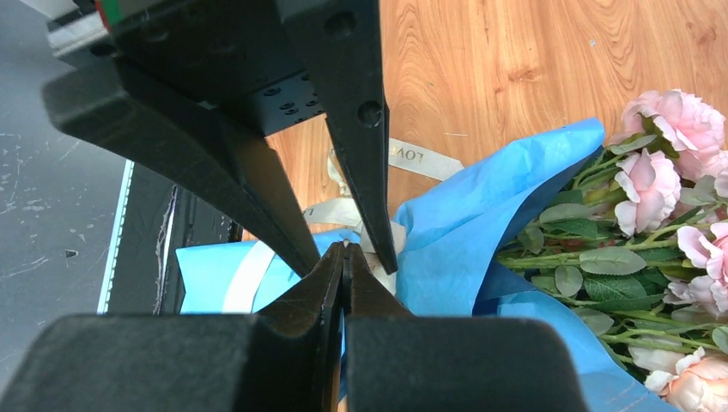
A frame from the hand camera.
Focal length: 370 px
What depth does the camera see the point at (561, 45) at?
About 384 millimetres
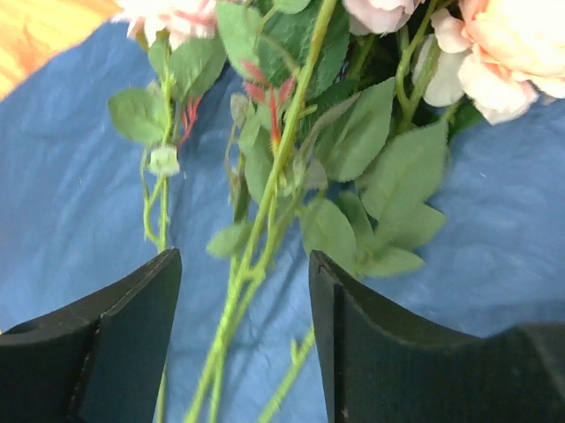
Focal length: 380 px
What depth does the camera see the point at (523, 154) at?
About 187 millimetres
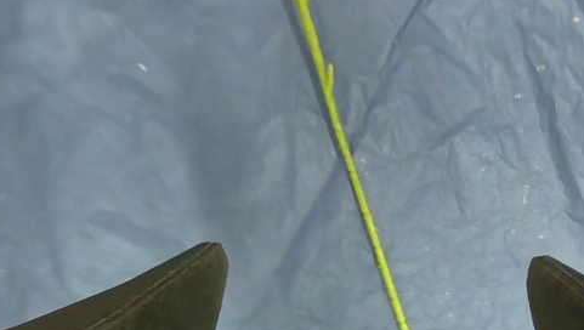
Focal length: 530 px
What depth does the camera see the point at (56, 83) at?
About 308 millimetres
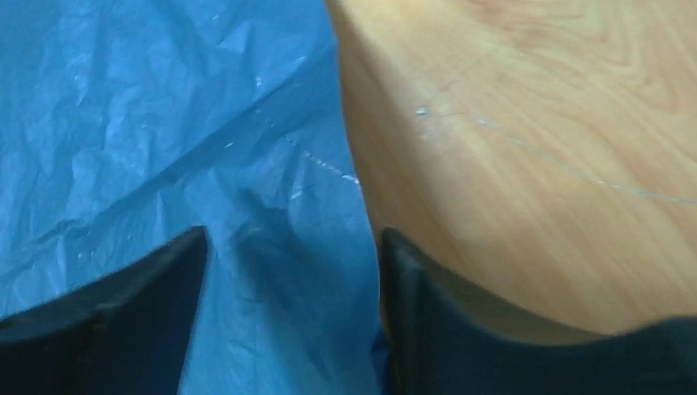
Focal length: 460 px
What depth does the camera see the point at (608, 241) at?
About 129 millimetres
